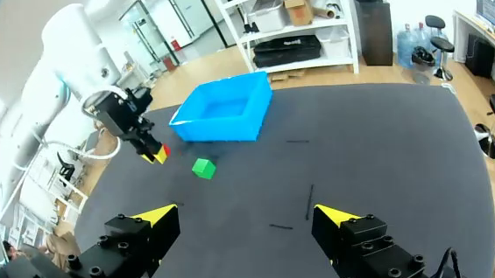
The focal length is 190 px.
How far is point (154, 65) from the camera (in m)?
4.083
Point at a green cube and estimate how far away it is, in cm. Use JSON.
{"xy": [204, 168], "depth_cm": 35.5}
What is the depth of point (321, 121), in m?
0.357
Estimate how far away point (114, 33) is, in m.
3.069
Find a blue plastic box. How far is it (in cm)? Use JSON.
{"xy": [225, 108], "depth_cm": 51.4}
